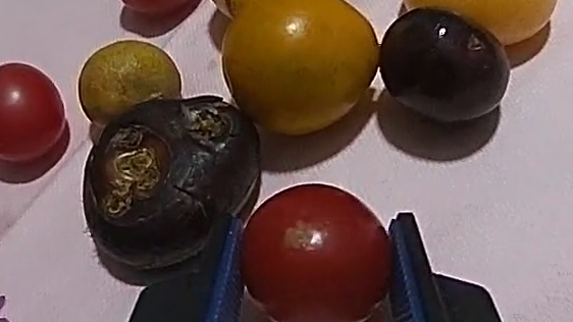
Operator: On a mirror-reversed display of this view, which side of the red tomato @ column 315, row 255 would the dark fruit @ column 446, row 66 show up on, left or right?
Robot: left
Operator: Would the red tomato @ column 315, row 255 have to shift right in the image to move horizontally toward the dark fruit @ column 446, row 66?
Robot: yes
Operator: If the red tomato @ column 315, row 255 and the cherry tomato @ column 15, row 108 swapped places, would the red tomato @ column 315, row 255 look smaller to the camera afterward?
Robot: yes
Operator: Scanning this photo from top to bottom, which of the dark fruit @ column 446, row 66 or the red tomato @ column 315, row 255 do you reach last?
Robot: the red tomato
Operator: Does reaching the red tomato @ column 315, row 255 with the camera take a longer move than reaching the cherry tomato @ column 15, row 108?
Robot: no
